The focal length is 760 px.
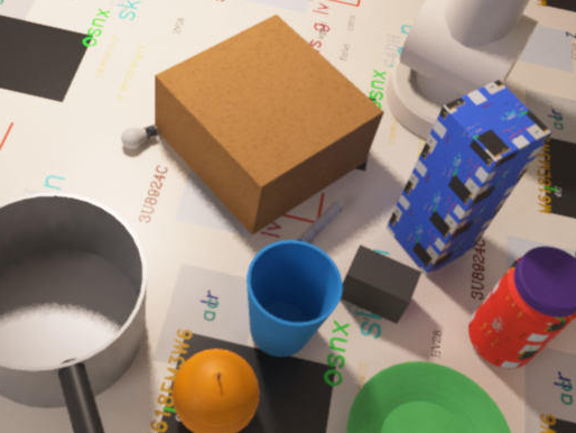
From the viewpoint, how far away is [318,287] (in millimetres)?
710

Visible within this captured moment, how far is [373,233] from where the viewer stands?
2.691 ft

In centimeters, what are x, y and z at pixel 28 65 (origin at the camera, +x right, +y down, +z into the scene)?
(-30.4, -17.7, 88.1)

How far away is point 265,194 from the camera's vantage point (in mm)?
742

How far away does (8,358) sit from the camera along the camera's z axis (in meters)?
0.682

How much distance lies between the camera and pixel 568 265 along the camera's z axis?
676mm

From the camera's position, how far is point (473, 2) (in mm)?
767

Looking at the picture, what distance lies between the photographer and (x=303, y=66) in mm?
819

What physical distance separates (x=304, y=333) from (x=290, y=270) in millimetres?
72

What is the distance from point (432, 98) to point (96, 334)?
46.2 cm

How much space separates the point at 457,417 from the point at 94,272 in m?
0.373

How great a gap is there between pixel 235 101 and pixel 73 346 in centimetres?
29.0

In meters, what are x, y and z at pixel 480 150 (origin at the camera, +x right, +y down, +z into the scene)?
(0.161, -0.055, 0.648)

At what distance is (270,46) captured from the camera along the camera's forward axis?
829 mm

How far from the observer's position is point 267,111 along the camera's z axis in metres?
0.777

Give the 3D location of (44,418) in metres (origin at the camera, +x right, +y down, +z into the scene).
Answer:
(-0.215, 0.178, 0.662)
